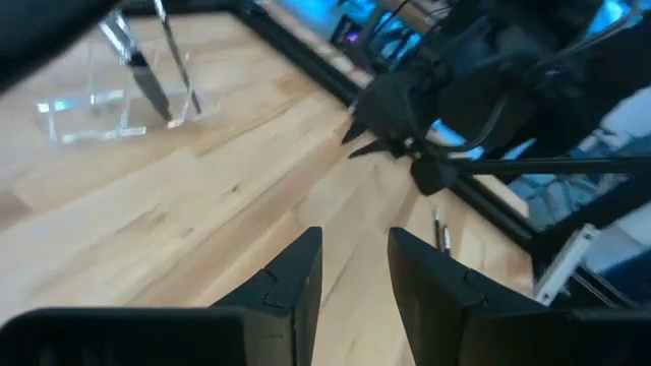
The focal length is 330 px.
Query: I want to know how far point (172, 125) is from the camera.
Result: The depth is 37.6 centimeters.
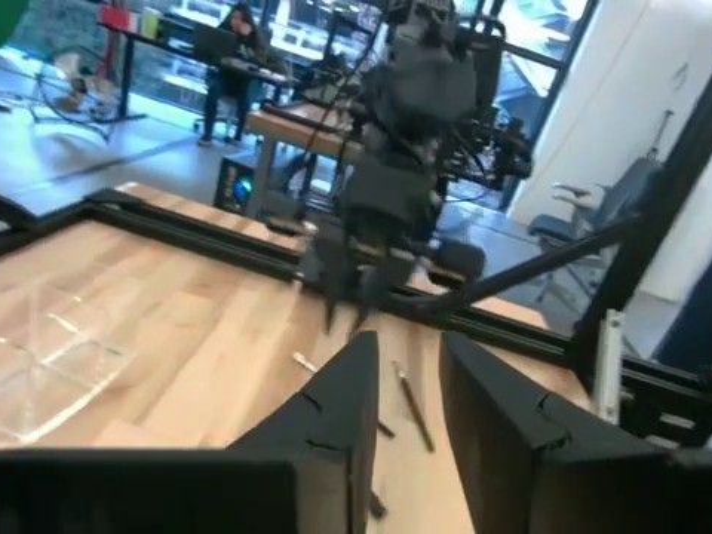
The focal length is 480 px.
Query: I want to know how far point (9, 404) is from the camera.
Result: The depth is 36.6 centimeters.
